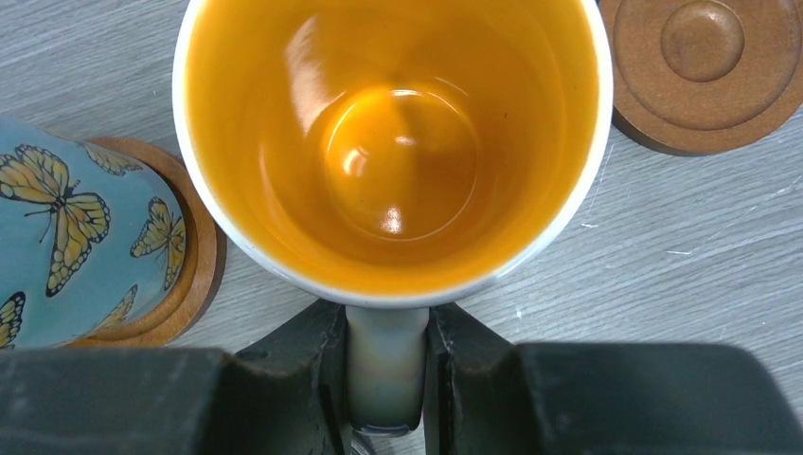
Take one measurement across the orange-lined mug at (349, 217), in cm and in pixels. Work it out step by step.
True size ≈ 6.6 cm
Edge pixels: (214, 217), (571, 217)
Apparent size = 571 - 214 = 357 px
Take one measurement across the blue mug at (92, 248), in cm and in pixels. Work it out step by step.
True size ≈ 7.2 cm
Edge pixels: (92, 144), (92, 333)
Apparent size = 333 - 144 = 189 px
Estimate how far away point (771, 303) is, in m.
0.20
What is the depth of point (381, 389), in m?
0.10
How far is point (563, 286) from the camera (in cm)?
20.6
